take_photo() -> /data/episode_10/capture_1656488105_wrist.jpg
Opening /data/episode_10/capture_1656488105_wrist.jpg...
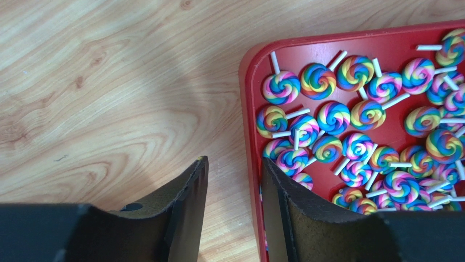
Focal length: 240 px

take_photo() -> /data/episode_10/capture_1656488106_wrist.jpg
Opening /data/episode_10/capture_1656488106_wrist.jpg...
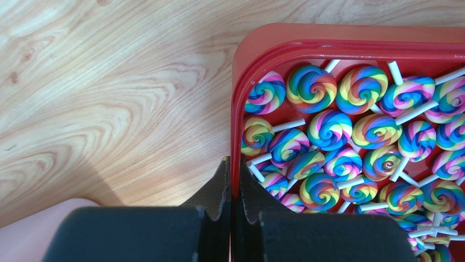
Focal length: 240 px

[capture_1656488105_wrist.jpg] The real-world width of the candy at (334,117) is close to 2.6 cm.
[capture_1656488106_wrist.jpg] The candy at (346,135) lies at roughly 14.8 cm from the camera.
